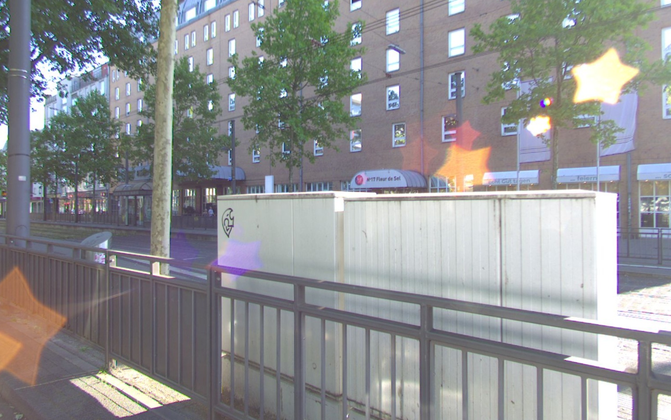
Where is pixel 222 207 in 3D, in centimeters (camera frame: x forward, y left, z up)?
(301, 79, 2)

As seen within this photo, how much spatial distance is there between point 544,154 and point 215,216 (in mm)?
22393

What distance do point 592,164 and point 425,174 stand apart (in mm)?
9749

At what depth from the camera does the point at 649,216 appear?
1148 inches

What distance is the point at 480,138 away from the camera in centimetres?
2906

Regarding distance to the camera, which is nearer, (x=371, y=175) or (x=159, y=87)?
(x=159, y=87)

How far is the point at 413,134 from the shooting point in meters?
31.9

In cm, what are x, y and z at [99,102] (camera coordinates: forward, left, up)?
(3788, 2116, 940)

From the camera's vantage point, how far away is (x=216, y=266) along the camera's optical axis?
39.7 feet

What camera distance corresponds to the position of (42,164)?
137 ft

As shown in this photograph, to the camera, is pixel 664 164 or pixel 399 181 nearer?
pixel 664 164

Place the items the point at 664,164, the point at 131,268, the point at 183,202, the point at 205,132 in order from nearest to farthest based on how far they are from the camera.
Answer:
the point at 131,268
the point at 664,164
the point at 205,132
the point at 183,202

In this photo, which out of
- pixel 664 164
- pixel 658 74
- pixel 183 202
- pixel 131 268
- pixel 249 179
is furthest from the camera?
pixel 183 202

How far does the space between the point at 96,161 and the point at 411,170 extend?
26.7 metres

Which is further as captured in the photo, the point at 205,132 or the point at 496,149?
the point at 205,132

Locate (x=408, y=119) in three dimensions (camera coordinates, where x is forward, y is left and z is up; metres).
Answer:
(32.25, -5.16, 6.34)

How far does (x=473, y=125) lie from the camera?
2933cm

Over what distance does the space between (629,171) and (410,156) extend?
41.3ft

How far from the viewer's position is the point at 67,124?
3686cm

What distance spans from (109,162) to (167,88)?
41.9 meters

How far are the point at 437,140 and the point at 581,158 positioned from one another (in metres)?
8.56

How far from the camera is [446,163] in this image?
1198 inches

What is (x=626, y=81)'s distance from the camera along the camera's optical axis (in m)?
15.2
